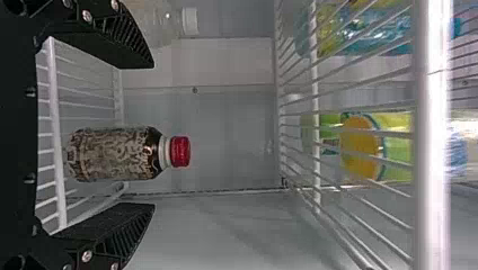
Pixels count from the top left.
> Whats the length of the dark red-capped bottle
13.2cm
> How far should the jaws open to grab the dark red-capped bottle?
6.1cm
